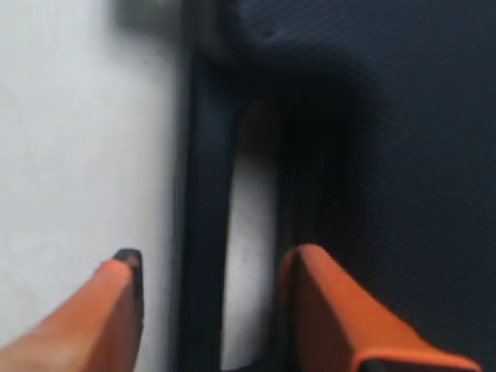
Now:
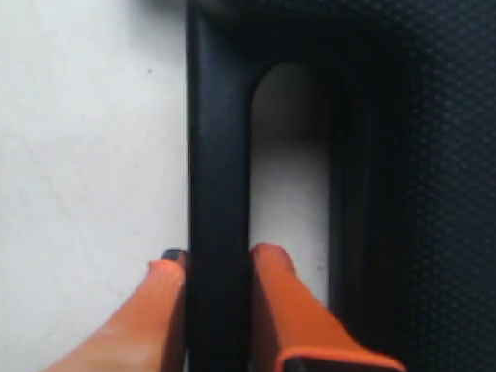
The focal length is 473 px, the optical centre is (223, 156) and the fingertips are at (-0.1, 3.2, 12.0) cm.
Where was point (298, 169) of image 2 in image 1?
[258, 180]
